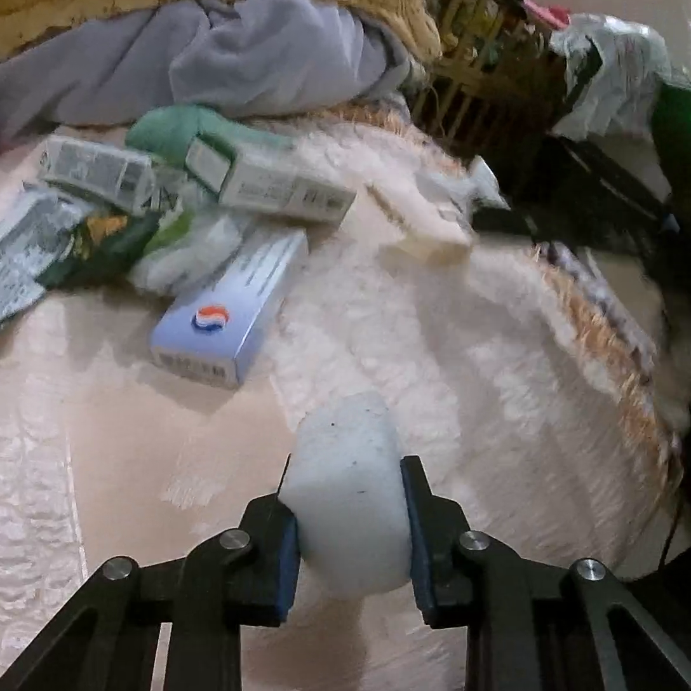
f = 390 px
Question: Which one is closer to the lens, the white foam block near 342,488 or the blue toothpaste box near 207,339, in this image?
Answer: The white foam block.

